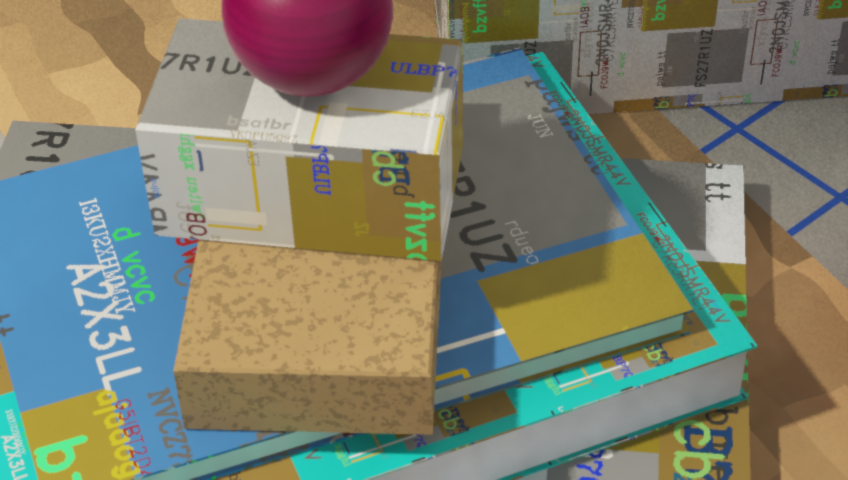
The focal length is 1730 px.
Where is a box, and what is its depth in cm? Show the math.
Position in the image: (304, 150)
Edges: (138, 122), (461, 151)
Size in the image = √((461 − 138)² + (151 − 122)²) = 324 px
Physical size ≈ 8.8 cm
Depth = focal length × physical size ÷ size in the image = 1730 × 8.8 ÷ 324 = 47.0 cm
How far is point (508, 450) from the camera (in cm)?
46.8
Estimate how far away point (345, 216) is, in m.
0.447
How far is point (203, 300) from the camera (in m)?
0.447
